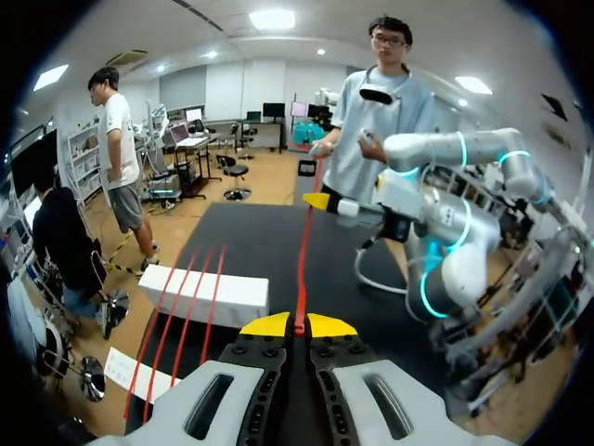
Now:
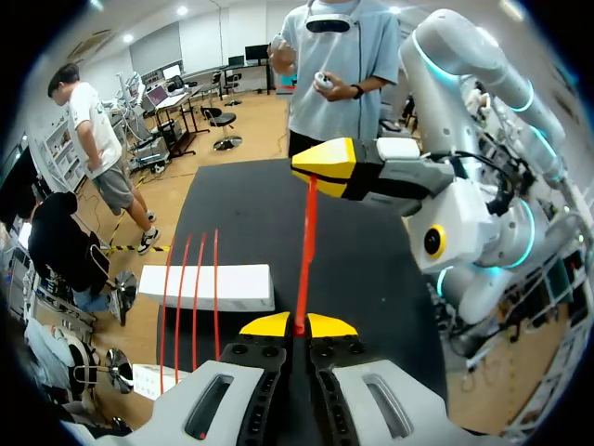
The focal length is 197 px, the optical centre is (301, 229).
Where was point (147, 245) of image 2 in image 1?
hidden
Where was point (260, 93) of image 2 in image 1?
[272, 151]
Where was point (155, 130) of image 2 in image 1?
[171, 167]
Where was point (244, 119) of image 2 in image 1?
[255, 173]
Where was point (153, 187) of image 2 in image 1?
[161, 220]
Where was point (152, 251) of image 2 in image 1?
hidden
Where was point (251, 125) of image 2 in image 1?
[261, 180]
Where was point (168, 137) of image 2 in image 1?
[182, 177]
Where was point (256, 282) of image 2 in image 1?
[255, 292]
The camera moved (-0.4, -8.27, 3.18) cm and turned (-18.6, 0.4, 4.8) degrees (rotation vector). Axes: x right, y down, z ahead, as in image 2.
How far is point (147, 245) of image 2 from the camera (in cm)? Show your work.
Match in image 1: hidden, so can't triangulate
Depth ≈ 126.5 cm
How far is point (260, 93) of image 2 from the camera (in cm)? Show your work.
Match in image 1: (272, 151)
Lens distortion: too large to triangulate
Depth ≈ 358.2 cm
